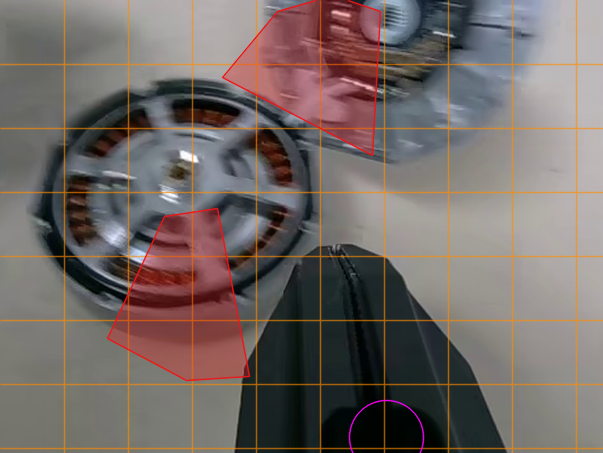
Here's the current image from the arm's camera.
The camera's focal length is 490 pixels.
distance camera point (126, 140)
That's 165 mm.
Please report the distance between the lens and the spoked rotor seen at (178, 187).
The spoked rotor seen at (178, 187) sits about 158 mm away.
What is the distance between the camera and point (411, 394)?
I'd estimate 62 mm.
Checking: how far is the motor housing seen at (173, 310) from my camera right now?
It's 147 mm away.
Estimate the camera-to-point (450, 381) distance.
64 mm from the camera.
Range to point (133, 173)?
About 159 mm from the camera.
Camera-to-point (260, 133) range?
It's about 169 mm away.
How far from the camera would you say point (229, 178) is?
Estimated at 159 mm.
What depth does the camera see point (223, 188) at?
157 mm from the camera.
